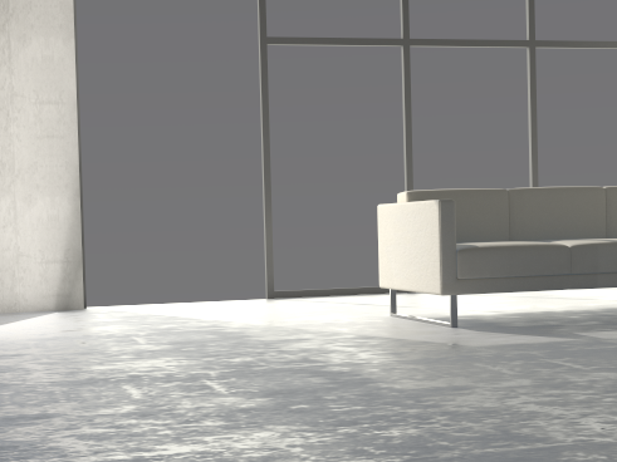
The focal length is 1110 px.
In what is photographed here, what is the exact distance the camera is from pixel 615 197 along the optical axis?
6.07 m

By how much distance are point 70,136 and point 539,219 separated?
2.95 m

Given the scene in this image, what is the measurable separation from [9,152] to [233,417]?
445 centimetres

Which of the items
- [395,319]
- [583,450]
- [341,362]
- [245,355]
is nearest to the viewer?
[583,450]

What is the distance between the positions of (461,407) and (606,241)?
8.84 ft

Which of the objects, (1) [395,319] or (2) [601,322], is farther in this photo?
(1) [395,319]

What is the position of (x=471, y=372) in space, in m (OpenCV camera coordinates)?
(0.53, 0.46, 3.62)

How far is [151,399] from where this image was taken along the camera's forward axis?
318cm

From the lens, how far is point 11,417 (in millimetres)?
2920

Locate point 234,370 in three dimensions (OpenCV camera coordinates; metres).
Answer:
(-0.25, 0.48, 3.79)

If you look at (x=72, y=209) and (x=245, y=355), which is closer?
(x=245, y=355)

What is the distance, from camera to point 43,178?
6.92 m

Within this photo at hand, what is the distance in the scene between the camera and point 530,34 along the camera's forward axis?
8.10 meters

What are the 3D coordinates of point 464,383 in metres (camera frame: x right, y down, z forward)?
(0.47, 0.46, 3.37)

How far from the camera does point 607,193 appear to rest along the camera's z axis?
19.9ft

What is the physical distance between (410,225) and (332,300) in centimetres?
186

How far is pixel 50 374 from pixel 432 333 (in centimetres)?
183

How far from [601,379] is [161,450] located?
153 centimetres

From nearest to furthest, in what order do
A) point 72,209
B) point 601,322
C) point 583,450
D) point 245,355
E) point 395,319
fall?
point 583,450 → point 245,355 → point 601,322 → point 395,319 → point 72,209

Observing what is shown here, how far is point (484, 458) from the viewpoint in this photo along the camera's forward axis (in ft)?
7.52

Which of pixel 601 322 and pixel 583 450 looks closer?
pixel 583 450

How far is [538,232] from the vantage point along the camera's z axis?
5938mm

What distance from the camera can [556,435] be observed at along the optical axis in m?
2.53
